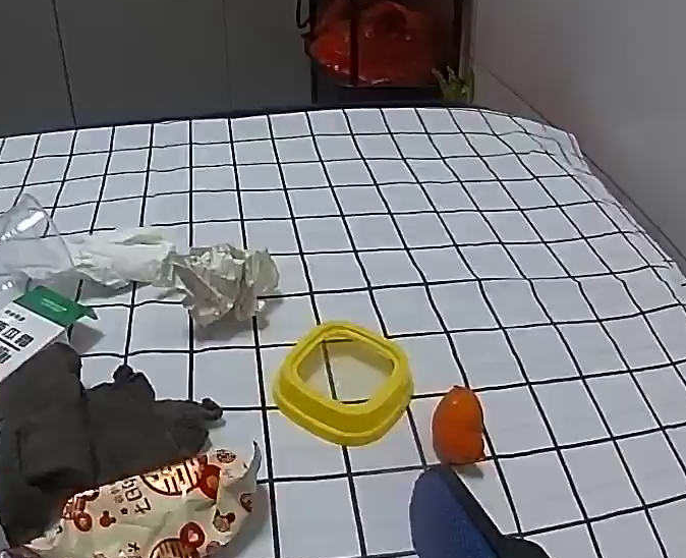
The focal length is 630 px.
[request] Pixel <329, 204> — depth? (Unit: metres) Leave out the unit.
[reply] 0.509
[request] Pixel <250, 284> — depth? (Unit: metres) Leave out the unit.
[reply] 0.371
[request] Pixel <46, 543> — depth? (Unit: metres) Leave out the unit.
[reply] 0.217
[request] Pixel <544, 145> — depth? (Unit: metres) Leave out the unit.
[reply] 0.631
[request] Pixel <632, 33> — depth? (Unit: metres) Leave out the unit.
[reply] 0.582
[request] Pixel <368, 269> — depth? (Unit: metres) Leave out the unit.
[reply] 0.441
